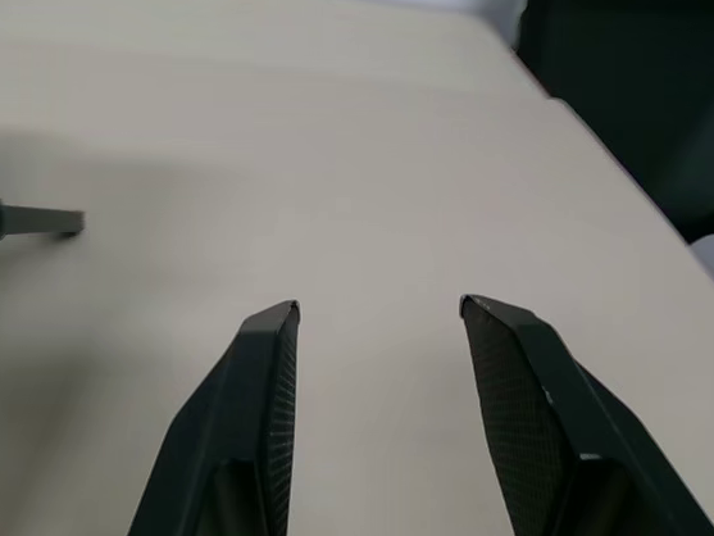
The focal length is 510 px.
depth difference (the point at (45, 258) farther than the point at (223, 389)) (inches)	5.5
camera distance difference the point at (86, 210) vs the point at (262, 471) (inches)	6.8
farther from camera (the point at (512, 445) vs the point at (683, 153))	point at (683, 153)
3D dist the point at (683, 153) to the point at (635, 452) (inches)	35.5
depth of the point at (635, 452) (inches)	2.5
